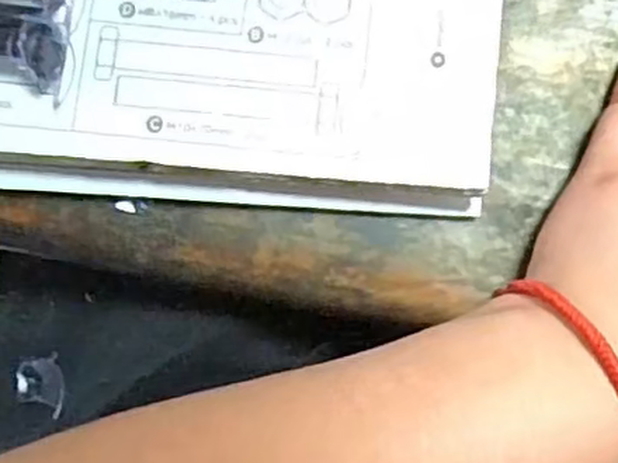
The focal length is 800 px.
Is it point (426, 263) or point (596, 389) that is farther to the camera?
point (426, 263)

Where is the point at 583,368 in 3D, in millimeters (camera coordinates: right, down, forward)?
(78, 39, 223)

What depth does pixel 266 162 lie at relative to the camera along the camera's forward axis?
27.2 cm

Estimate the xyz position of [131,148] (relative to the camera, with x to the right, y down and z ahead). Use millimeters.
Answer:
(-59, -29, 276)

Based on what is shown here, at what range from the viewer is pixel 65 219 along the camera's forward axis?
301 mm

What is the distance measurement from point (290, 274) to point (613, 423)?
122 mm

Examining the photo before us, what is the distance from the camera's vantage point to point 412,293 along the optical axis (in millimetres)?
289

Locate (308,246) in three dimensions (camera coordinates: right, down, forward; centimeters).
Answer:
(0.0, 0.5, 29.1)

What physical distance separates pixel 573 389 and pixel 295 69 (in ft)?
0.45

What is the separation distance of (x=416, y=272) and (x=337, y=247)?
0.03 metres

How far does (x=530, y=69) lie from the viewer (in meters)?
0.29

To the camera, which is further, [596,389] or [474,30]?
[474,30]

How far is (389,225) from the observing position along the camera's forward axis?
0.29 m

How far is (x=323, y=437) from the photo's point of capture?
0.714 ft

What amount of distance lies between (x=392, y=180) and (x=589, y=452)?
0.10 m

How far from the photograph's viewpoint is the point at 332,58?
0.27 meters

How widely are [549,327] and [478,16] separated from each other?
4.35 inches

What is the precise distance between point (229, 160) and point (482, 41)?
0.316 ft

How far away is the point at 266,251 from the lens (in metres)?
0.29

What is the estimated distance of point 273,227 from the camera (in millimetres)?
292
